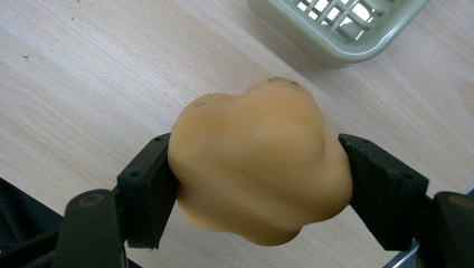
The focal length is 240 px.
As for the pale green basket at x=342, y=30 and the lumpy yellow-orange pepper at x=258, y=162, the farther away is the pale green basket.
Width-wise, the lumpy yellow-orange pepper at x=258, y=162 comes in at 5.9 cm.
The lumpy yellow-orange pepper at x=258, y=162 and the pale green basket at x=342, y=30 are 12.0 cm apart.
